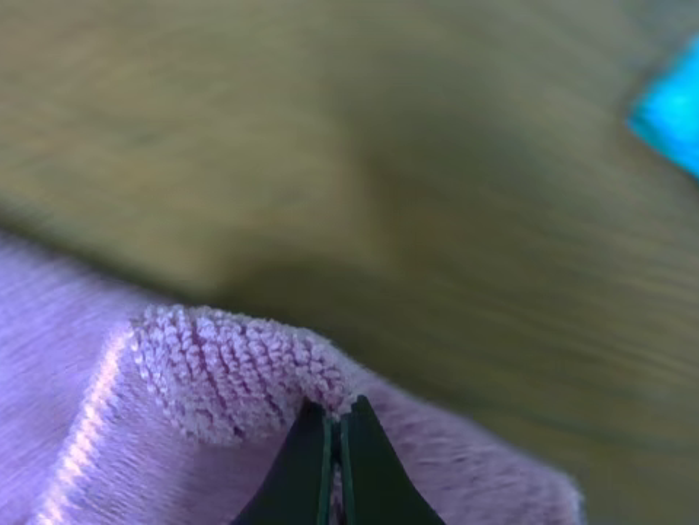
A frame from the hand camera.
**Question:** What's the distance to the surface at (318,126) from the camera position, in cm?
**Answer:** Its depth is about 17.0 centimetres.

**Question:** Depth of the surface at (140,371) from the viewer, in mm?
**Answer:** Around 113 millimetres.

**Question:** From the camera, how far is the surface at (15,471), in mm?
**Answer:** About 106 millimetres.

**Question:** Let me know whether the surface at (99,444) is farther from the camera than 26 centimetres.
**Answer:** no

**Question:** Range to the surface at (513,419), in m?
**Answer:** 0.175 metres or so.

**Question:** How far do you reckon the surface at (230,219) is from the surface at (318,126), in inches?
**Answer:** Best guess: 1.9 inches.

